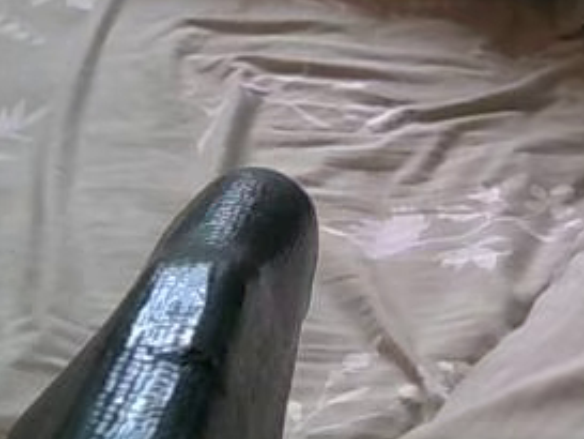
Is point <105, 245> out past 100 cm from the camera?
no
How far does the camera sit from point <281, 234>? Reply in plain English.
Looking through the camera, point <281, 234> is about 9.2 cm away.
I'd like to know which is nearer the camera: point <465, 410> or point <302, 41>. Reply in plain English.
From the camera's viewpoint, the closer of point <465, 410> and point <302, 41> is point <465, 410>.
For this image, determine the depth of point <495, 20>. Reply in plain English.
In camera coordinates, point <495, 20> has a depth of 79.3 cm.
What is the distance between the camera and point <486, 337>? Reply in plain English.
Looking through the camera, point <486, 337> is about 49.7 cm away.
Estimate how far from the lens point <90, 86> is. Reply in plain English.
Point <90, 86> appears at a camera distance of 75.0 cm.
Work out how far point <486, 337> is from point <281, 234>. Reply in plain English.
The 3D distance between point <486, 337> and point <281, 234> comes to 42.6 cm.
